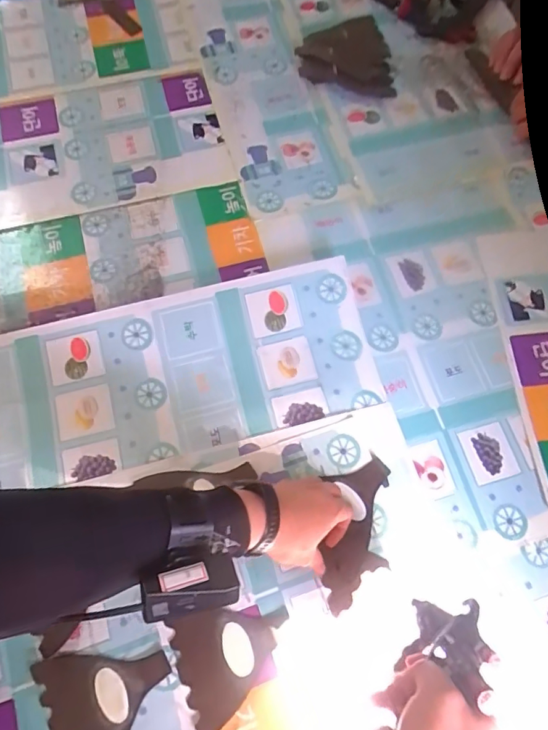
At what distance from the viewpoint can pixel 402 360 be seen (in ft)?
2.008

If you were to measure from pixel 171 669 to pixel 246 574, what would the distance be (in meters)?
0.117

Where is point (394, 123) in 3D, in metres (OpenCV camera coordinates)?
(0.183, -0.367, 0.711)

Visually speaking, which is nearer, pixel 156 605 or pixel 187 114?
pixel 156 605

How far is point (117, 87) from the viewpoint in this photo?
826 millimetres

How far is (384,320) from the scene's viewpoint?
0.634 meters

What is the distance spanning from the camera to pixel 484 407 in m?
0.592

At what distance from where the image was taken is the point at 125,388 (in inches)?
23.60

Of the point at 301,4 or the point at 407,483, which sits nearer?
the point at 407,483

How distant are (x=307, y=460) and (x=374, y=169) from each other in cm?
44.7

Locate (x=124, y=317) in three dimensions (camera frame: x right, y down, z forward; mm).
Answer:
(-195, -62, 614)

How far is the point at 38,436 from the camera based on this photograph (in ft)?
1.893

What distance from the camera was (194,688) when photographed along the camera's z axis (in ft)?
1.561

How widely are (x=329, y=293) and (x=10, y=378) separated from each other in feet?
1.403

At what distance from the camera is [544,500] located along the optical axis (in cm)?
55.2

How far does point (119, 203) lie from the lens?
28.62 inches

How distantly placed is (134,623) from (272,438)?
246mm

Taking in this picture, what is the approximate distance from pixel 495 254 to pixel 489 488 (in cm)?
32.4

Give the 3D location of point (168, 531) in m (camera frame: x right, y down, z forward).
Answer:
(-0.080, 0.126, 0.356)

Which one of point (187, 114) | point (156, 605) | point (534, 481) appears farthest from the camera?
point (187, 114)

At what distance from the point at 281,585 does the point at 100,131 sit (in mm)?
761

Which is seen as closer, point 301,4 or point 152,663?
point 152,663

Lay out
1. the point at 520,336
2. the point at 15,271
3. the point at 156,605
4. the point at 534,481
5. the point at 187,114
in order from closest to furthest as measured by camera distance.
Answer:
the point at 156,605 → the point at 534,481 → the point at 520,336 → the point at 15,271 → the point at 187,114
